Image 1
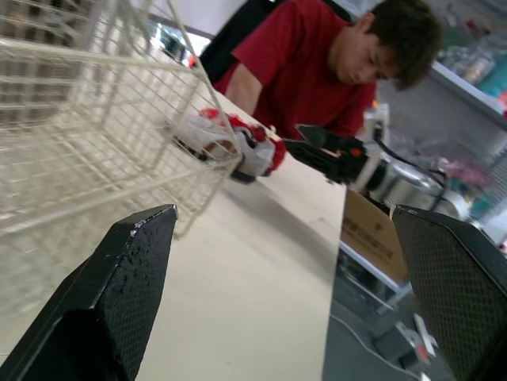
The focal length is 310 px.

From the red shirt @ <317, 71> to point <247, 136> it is 59.4 cm.
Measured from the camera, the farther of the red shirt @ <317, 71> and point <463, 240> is the red shirt @ <317, 71>.
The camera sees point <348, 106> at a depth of 103.9 cm.
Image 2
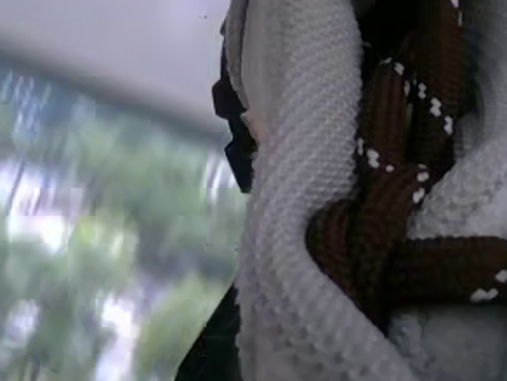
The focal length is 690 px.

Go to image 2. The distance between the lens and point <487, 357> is 6.1 cm.
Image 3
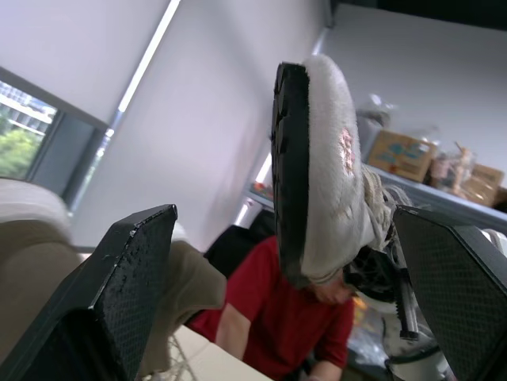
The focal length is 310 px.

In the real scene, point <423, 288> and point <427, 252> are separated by 1.1 cm, point to point.
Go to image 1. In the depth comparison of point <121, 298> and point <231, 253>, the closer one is point <121, 298>.
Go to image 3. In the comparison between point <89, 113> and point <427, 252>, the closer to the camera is point <427, 252>.
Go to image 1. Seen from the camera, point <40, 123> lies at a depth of 29.3 cm.
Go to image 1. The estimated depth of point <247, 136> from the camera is 44.1 cm.
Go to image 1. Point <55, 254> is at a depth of 20.9 cm.
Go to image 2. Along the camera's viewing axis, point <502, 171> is 6.4 cm out.
